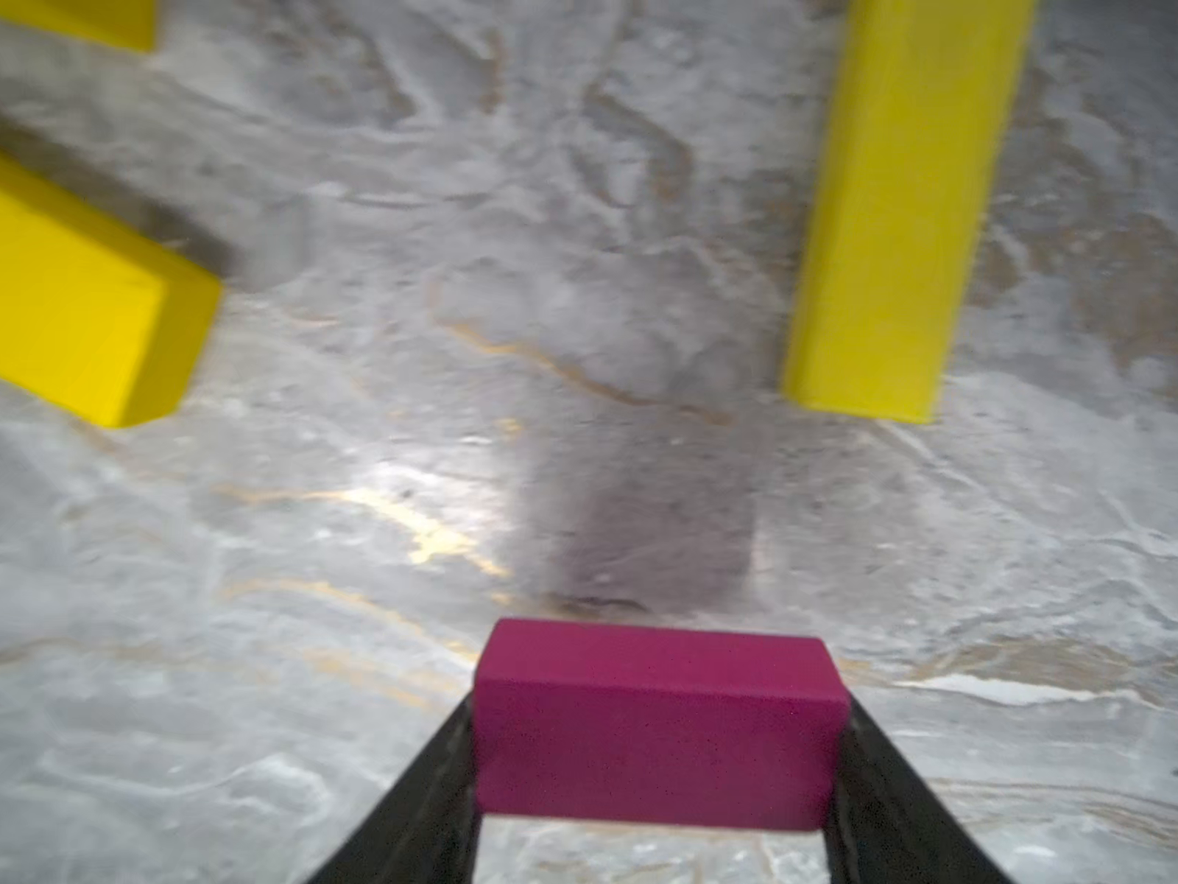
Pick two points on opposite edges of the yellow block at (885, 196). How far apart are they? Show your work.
True size ≈ 3.1 cm
Opposite edges: (819, 184), (981, 215)
Apparent size = √((981 - 819)² + (215 - 184)²) = 165 px
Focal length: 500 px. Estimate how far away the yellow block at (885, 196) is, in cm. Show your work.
Depth = focal length · true size / apparent size = 500 · 3.1 / 165 = 9.4 cm
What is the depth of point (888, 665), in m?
0.134
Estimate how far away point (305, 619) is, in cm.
12.1
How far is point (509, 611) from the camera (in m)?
0.124
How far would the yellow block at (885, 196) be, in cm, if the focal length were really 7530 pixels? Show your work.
Depth = focal length · true size / apparent size = 7530 · 3.1 / 165 = 141.5 cm
